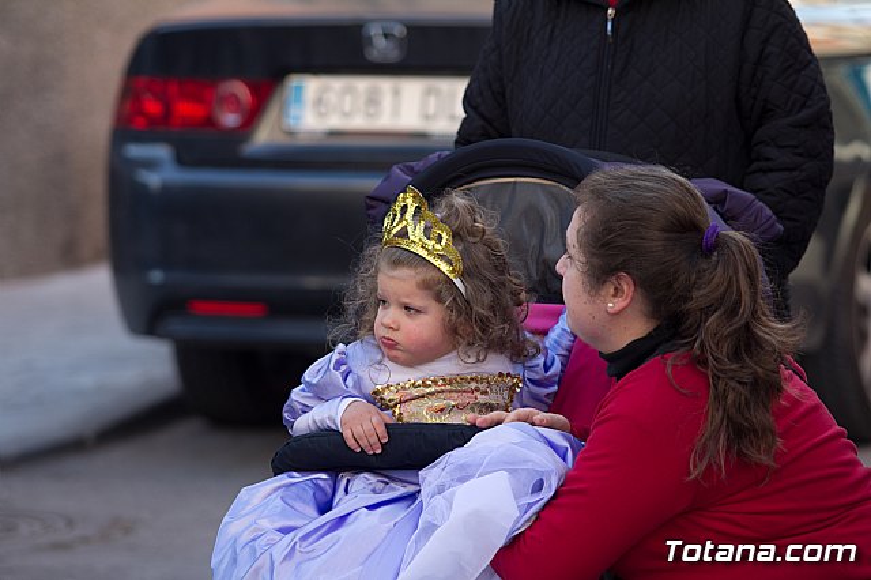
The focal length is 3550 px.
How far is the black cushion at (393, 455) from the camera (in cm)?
570.3
